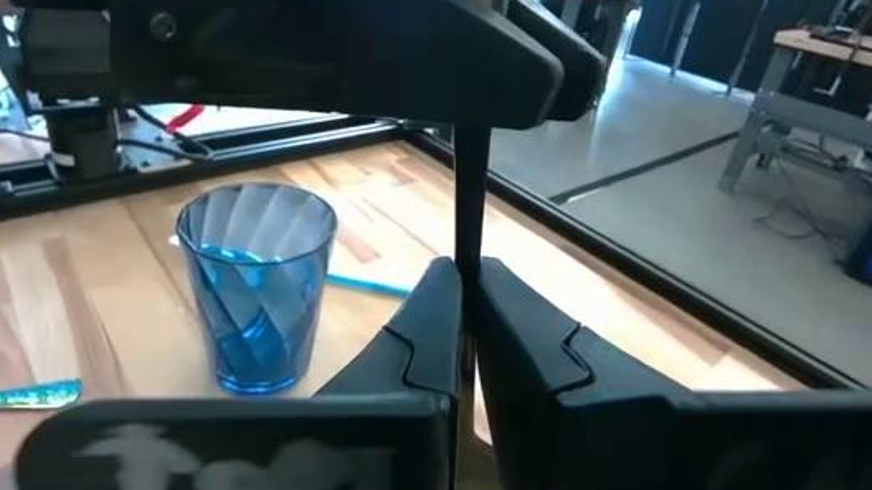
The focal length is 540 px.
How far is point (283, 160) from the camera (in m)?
0.616
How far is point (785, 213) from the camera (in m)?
2.713
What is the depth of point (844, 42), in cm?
225.9
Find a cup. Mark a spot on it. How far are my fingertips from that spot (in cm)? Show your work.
Where the fingertips would meet: pixel (477, 285), depth: about 10.9 cm
Cup: pixel (256, 226), depth: about 34.7 cm
Ahead = object depth - fingertip depth = 34.7 - 10.9 = 23.8 cm
Right of the fingertips: about -11.9 cm
Down from the fingertips: about 0.3 cm
Total distance = sqrt(ahead^2 + right^2 + down^2) = sqrt(23.8^2 + (-11.9)^2 + 0.3^2) = 26.6 cm
